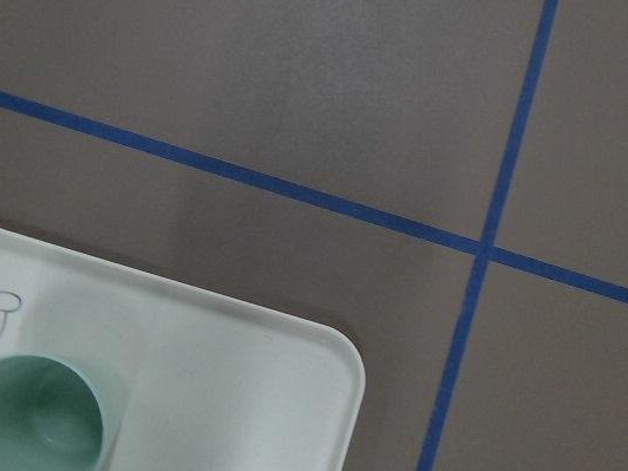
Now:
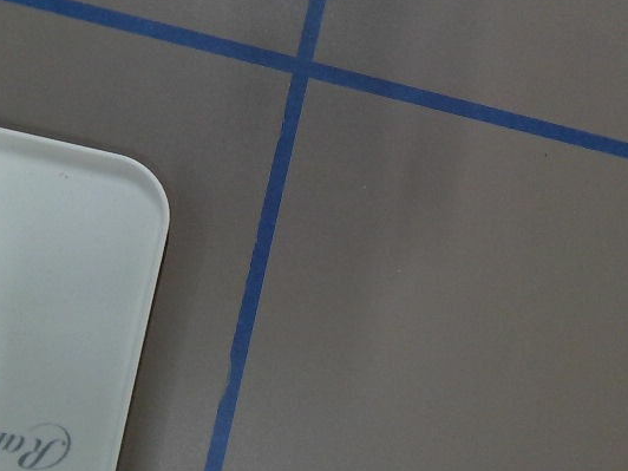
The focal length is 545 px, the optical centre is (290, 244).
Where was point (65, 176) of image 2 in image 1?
[269, 339]
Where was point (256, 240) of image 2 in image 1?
[434, 408]
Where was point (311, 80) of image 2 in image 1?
[492, 263]
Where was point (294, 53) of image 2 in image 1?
[477, 237]
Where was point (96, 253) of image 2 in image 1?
[290, 412]
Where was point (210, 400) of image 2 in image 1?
out of view
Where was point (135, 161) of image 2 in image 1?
[336, 331]
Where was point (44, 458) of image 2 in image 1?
out of view
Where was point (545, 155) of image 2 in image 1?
out of view
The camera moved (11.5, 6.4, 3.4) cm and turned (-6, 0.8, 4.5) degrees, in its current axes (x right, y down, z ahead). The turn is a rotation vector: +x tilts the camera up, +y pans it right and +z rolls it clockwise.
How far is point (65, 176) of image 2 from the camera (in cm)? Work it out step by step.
In image 1: (269, 339)
Lens distortion: small
Corrected for the turn = (269, 339) rotated by (6, -0.8, -4.5) degrees = (267, 283)
Disparity in x = 267 - 65 = 202 px
Pixels from centre = 267 - 290 = -23 px
Depth = (focal length · move right - pixels from centre · move ahead) / disparity = (545 · 11.5 - (-23) · 3.4) / 202 = (6267.5 - (-78.2)) / 202 = 6345.7 / 202 = 31.4 cm
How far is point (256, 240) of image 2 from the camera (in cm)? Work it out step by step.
In image 1: (434, 408)
Lens distortion: small
Corrected for the turn = (434, 408) rotated by (6, -0.8, -4.5) degrees = (432, 336)
Disparity in x = 432 - 256 = 176 px
Pixels from centre = 432 - 290 = 142 px
Depth = (focal length · move right - pixels from centre · move ahead) / disparity = (545 · 11.5 - 142 · 3.4) / 176 = (6267.5 - 482.8) / 176 = 5784.7 / 176 = 32.9 cm
